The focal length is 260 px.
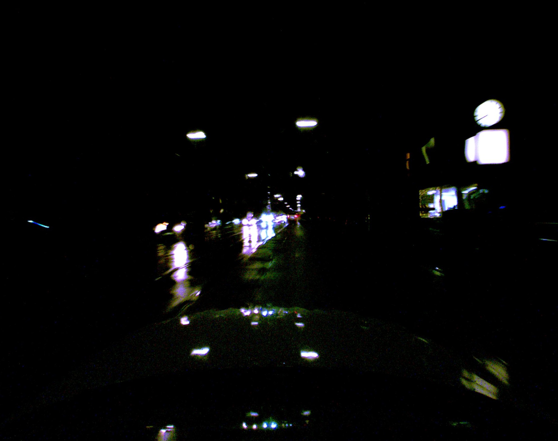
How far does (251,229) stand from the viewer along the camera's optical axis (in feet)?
125

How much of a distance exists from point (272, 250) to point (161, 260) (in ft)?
14.9

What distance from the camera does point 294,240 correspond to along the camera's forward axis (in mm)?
15697

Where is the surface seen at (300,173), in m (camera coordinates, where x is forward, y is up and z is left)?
(49.13, 8.87, -3.78)

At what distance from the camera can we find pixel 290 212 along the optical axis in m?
56.5

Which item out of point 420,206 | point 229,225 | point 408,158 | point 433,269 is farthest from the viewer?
point 229,225

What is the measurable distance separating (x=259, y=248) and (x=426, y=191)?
18244mm

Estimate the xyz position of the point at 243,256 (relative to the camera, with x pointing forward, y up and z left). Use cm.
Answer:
(920, -129, 134)

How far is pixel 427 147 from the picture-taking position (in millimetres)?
22189

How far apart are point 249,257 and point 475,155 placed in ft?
27.8

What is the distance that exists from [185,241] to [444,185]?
62.1 ft

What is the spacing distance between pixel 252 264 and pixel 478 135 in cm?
864

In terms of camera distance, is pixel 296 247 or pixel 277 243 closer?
pixel 296 247

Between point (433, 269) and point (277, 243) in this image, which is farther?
point (277, 243)

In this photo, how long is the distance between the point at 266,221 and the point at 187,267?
48288 millimetres

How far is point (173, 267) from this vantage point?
301 inches

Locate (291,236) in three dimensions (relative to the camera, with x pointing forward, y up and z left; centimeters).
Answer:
(1872, -112, -81)

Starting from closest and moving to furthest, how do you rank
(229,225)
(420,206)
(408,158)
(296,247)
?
(296,247) → (420,206) → (408,158) → (229,225)

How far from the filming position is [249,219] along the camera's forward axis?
125ft

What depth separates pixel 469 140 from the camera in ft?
30.0

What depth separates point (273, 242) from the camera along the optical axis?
14.2 metres

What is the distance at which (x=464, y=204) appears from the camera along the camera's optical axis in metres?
17.4
